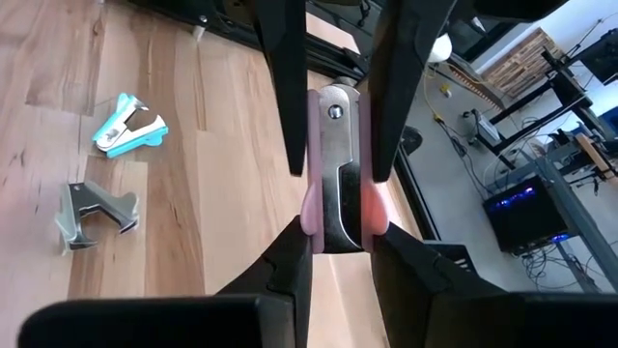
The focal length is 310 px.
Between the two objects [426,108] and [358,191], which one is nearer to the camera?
[358,191]

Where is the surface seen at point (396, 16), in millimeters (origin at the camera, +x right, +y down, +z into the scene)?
(25, -49, 96)

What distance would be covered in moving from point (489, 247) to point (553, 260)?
2.001 ft

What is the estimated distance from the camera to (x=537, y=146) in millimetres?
3109

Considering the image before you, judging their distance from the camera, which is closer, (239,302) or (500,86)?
(239,302)

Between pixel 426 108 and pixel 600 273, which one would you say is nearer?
pixel 600 273

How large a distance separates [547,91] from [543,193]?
5.140 ft

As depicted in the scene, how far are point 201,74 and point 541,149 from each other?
11.593 ft

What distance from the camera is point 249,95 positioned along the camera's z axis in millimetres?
404

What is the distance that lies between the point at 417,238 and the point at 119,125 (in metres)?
0.39

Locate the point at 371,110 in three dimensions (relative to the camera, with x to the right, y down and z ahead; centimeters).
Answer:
(1.9, -2.1, 10.2)

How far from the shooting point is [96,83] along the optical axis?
0.945 ft

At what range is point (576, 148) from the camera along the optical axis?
101.92 inches

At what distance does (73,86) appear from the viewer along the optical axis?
0.28 meters

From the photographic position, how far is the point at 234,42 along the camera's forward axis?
1.461 feet

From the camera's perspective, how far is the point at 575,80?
279.3cm

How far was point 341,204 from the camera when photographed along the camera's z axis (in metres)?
0.10
